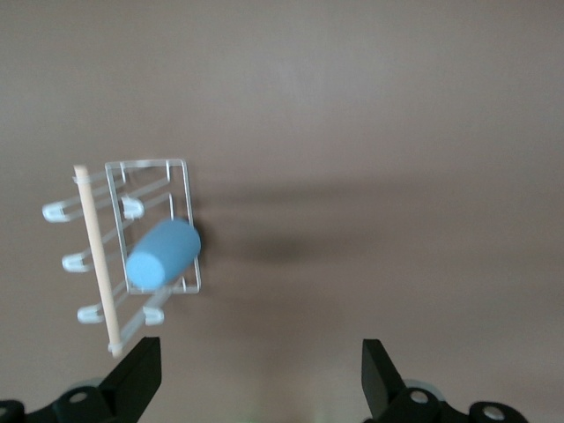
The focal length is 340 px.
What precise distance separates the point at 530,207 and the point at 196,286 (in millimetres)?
567

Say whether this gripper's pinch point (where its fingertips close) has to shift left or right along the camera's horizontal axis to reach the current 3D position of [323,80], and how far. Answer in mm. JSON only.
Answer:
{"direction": "right", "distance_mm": 68}

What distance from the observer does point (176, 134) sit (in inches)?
21.18

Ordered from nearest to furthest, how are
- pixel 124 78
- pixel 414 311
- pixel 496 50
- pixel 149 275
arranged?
pixel 149 275 → pixel 496 50 → pixel 124 78 → pixel 414 311

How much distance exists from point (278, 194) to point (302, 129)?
0.108m

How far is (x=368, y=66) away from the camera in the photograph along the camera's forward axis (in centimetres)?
49.4

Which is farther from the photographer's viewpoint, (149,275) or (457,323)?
(457,323)

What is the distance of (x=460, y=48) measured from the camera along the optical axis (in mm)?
479

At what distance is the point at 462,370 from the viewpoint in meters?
0.621

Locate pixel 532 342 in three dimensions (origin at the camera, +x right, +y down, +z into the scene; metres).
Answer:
(0.437, 0.224, 0.597)

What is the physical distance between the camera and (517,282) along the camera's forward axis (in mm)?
569

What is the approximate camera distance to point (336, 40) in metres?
0.487

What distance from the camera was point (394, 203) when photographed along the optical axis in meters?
0.546

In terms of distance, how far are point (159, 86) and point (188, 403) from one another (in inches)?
23.49

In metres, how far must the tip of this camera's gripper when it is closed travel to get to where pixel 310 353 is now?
0.509

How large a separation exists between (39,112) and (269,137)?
14.65 inches

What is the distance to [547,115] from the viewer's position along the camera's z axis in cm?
49.6

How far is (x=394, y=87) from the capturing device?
49.9 centimetres

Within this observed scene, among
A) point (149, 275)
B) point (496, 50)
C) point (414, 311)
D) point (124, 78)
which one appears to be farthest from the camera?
point (414, 311)

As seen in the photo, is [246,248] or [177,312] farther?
[177,312]

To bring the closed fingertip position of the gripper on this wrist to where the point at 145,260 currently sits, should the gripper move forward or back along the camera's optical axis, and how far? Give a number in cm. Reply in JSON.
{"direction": "forward", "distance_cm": 27.8}

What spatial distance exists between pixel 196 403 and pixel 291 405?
0.189m

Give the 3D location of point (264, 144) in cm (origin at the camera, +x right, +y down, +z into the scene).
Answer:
(-3.1, -11.1, 53.4)

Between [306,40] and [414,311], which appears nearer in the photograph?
[306,40]

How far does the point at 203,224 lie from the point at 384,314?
352 millimetres

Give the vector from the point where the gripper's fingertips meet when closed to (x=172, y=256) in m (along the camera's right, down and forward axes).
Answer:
(-0.145, -0.005, 0.306)

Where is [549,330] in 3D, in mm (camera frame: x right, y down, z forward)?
(459, 199, 588)
